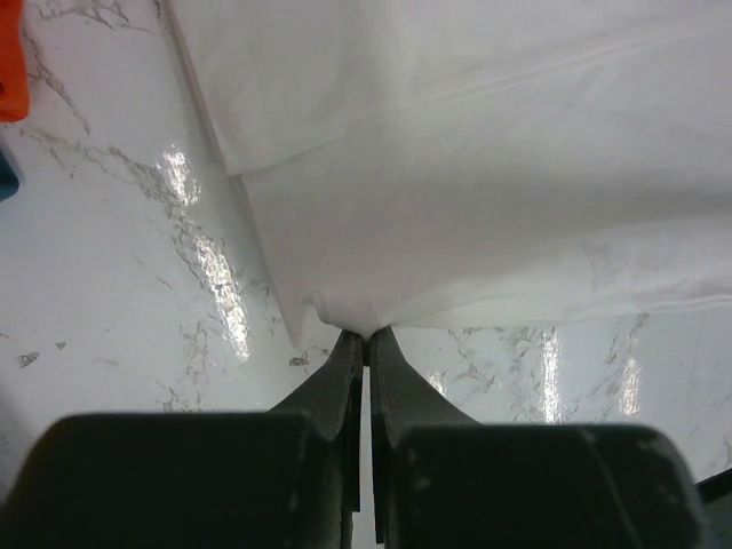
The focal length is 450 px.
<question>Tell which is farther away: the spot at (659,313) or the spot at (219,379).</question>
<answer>The spot at (659,313)</answer>
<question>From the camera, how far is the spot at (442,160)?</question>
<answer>Approx. 0.227 m</answer>
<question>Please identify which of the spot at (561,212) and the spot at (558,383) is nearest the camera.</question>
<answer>The spot at (561,212)</answer>
